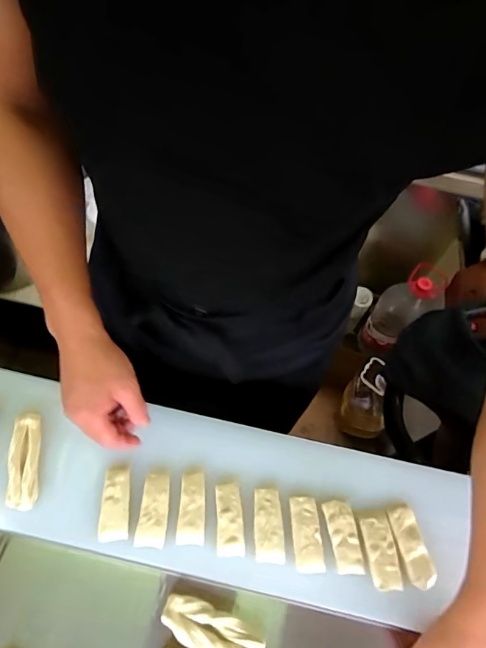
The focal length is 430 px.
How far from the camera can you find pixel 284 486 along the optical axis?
1.888 feet

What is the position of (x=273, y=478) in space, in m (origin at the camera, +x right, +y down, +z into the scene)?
(0.042, 0.207, 0.580)

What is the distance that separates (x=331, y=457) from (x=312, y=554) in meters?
0.133

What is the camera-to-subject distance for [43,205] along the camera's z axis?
40.9cm

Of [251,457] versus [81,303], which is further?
[251,457]

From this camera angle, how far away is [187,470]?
1.767 ft

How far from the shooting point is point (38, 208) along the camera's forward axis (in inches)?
16.07

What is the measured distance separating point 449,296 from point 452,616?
39.84 inches

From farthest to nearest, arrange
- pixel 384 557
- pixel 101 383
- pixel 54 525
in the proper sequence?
pixel 54 525 > pixel 384 557 > pixel 101 383

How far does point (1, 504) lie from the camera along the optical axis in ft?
1.790

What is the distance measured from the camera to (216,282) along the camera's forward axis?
46.4cm

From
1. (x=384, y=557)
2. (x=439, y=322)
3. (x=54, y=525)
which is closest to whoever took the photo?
(x=384, y=557)

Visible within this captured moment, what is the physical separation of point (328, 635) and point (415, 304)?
911mm

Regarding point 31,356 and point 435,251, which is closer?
point 435,251

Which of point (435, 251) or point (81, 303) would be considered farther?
point (435, 251)

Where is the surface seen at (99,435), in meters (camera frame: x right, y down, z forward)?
(-0.152, 0.119, 0.460)

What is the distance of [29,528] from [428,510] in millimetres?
496

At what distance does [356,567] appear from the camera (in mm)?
491

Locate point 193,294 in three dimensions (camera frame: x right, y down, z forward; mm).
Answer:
(-55, -33, 481)

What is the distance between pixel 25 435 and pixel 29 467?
0.039 m

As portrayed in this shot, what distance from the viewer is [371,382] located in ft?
4.029

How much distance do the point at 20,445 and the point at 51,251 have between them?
26.3cm

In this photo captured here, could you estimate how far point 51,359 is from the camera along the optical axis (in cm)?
154.1
